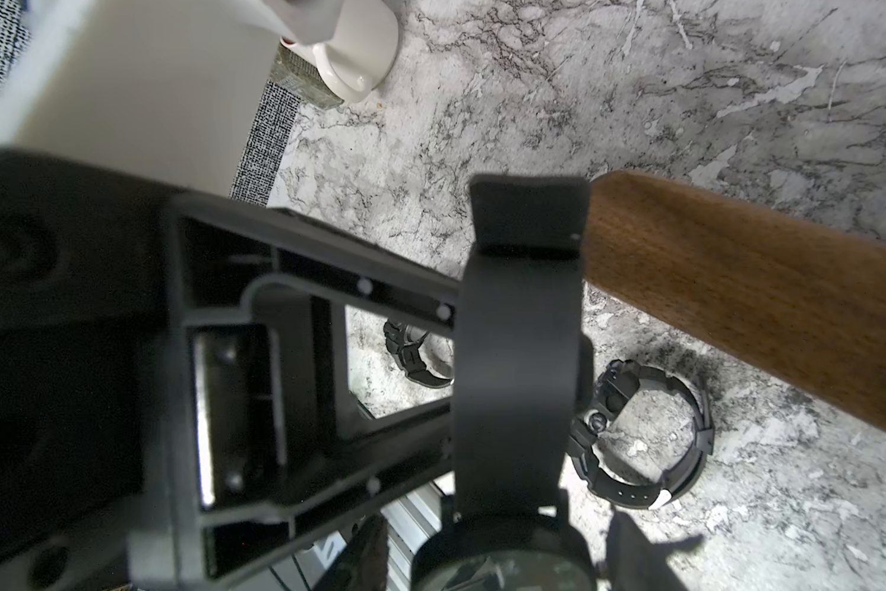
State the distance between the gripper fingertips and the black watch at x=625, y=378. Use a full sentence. The straight-line distance between the gripper tips and the black watch at x=625, y=378 is 12.6cm.
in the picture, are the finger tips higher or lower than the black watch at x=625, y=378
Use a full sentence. In the picture, the finger tips appear lower than the black watch at x=625, y=378.
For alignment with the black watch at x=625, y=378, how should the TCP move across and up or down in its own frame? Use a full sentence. Aligning the claw with the black watch at x=625, y=378 in the end effector's frame takes 6.3cm right and 3.0cm down.
